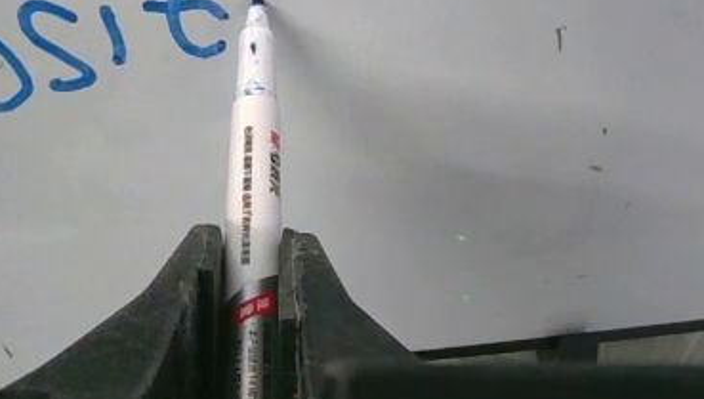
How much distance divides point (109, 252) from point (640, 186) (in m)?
0.153

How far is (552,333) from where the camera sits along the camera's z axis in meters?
0.286

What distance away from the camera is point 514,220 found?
9.67 inches

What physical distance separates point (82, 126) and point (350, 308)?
12.4 cm

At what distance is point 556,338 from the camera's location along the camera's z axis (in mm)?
288

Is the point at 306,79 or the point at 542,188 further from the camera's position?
the point at 542,188

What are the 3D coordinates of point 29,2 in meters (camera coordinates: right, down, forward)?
(-0.073, -0.044, 0.180)

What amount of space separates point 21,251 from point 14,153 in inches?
1.43

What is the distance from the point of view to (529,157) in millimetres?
229

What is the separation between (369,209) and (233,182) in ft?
0.297

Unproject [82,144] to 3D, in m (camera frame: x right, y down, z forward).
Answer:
(-0.070, -0.014, 0.208)

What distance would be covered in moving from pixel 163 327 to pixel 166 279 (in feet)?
0.072

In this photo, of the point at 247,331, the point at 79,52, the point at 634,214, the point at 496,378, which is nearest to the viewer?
the point at 496,378

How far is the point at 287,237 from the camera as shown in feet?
0.470

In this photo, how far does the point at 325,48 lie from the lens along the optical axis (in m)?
0.197

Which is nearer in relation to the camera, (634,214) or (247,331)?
(247,331)

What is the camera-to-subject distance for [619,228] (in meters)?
0.253

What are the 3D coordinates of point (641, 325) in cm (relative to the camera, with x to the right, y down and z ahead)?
(9.7, 4.2, 28.8)

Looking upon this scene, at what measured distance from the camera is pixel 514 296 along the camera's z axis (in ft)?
0.883

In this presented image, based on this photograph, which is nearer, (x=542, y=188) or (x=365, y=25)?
(x=365, y=25)

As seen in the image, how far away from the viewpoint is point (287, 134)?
8.42 inches

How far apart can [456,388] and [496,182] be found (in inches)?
7.94

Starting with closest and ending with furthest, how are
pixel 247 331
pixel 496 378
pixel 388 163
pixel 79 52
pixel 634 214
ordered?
pixel 496 378 < pixel 247 331 < pixel 79 52 < pixel 388 163 < pixel 634 214
